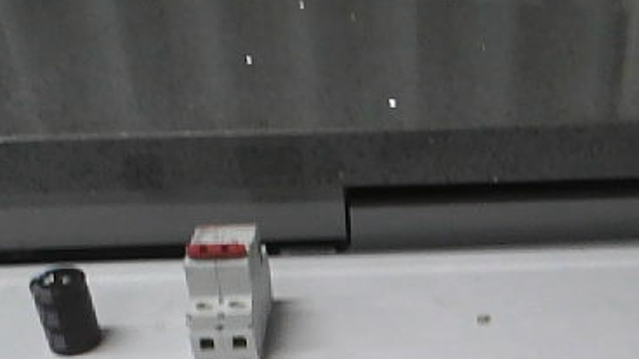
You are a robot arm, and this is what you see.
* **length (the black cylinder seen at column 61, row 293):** 0.050 meters
